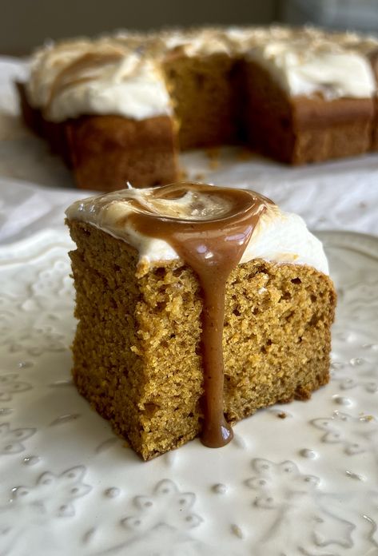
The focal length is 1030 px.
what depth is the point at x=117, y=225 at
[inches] 11.1 inches
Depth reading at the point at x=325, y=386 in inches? 12.7 inches
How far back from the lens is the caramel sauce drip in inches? 11.0 inches
